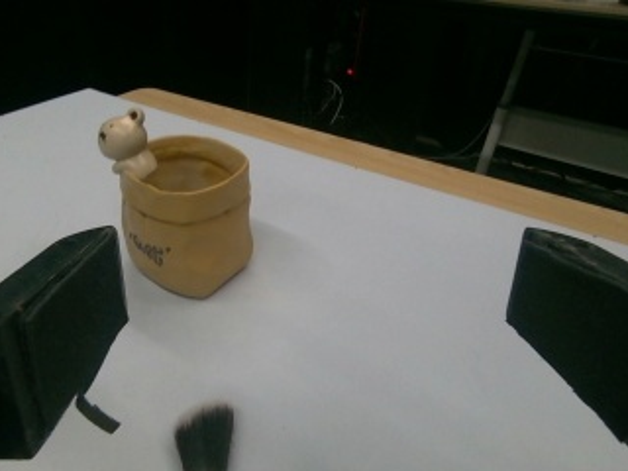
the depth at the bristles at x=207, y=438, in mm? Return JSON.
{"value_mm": 176}
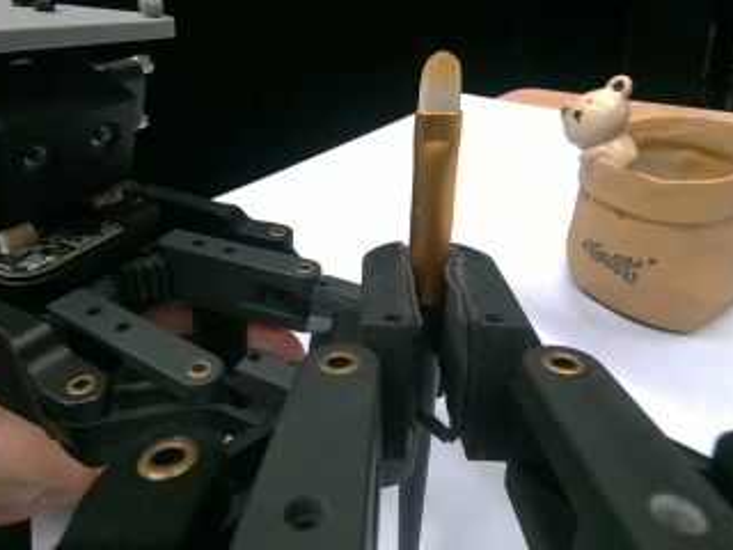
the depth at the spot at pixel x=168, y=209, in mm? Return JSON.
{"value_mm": 160}
